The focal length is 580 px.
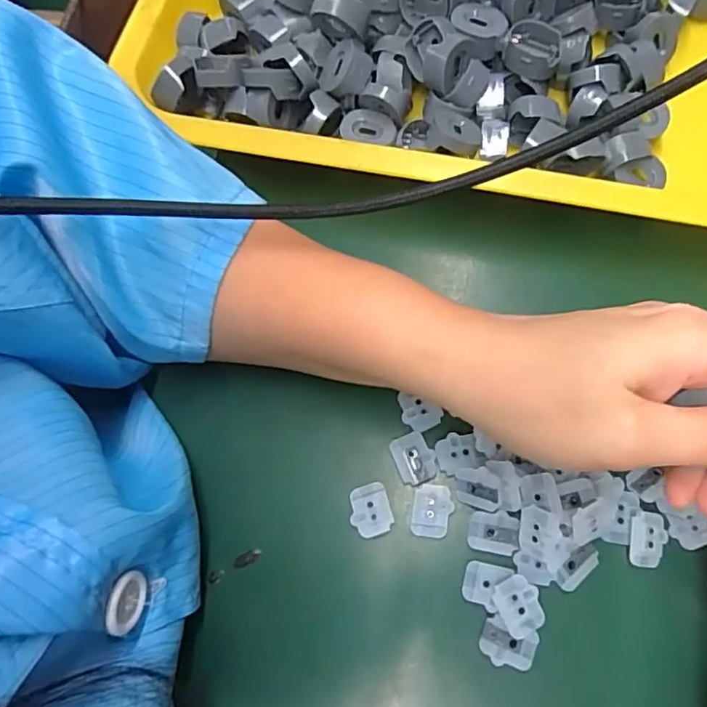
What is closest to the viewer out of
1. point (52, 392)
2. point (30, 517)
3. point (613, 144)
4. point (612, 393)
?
point (612, 393)

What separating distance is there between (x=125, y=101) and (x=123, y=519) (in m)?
0.157

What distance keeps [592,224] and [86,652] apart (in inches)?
11.00

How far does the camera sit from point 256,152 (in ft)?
0.933

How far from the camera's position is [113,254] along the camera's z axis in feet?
0.782

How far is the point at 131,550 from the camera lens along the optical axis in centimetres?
20.3

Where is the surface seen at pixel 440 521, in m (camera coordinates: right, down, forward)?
(0.039, 0.071, 0.241)

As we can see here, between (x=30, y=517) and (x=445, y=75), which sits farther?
(x=445, y=75)

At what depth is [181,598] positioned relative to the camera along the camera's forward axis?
0.229m

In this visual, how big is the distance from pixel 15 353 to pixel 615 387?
21.3cm

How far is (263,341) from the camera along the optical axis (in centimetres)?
23.3

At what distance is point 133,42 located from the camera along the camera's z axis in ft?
1.044

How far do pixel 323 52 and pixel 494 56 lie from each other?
8.9cm

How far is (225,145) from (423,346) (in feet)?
0.518

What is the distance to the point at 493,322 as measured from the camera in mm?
200

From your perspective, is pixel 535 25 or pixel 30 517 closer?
pixel 30 517

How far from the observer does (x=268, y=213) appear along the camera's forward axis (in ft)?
0.711

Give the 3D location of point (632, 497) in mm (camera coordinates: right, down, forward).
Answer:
(119, 60, 230)

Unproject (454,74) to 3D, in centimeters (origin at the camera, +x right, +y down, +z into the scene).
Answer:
(5.1, -13.6, 27.7)

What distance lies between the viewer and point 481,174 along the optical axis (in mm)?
197

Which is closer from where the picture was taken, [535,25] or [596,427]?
[596,427]

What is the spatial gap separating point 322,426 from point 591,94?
0.690 feet

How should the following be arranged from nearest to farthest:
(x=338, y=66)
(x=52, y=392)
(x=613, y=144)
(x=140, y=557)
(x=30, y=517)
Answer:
(x=30, y=517), (x=140, y=557), (x=52, y=392), (x=613, y=144), (x=338, y=66)
